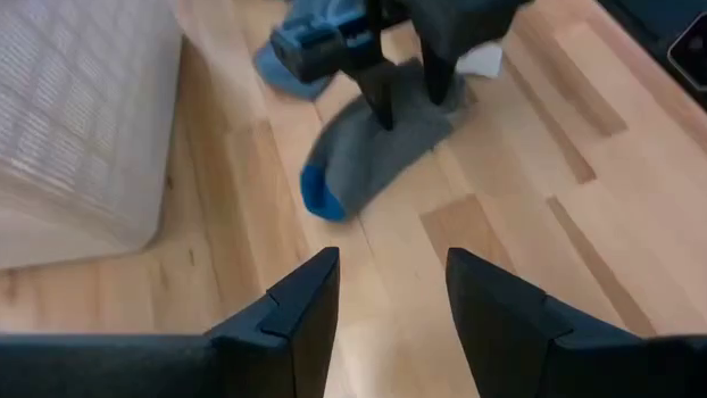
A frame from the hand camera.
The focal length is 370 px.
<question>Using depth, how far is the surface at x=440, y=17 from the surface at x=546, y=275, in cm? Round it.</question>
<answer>18 cm.</answer>
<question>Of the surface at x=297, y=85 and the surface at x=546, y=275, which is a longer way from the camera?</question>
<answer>The surface at x=297, y=85.</answer>
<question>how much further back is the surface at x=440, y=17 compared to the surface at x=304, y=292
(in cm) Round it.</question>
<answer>12 cm.</answer>
